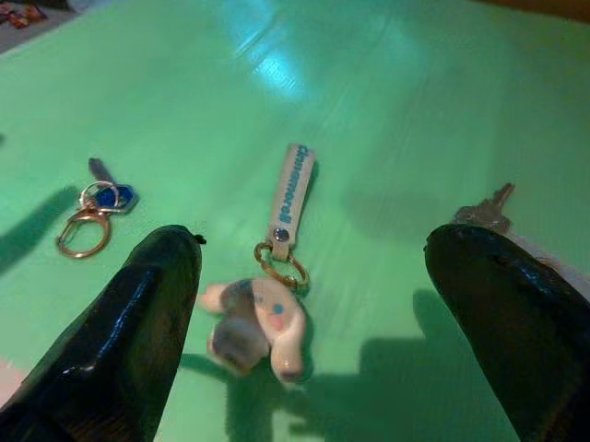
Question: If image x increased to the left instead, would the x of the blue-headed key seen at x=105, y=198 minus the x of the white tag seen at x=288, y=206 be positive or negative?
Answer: Positive.

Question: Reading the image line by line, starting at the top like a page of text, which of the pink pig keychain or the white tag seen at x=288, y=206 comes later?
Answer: The pink pig keychain.

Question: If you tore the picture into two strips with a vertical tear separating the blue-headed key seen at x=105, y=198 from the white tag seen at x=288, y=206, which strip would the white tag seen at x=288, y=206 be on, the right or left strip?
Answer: Right.

